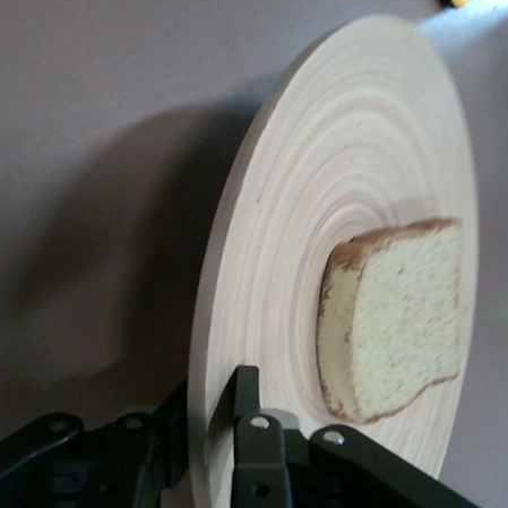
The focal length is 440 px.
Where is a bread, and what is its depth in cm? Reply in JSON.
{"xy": [388, 326], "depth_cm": 23.3}
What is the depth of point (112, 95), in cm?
18.5
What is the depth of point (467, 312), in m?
0.32
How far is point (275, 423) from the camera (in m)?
0.12
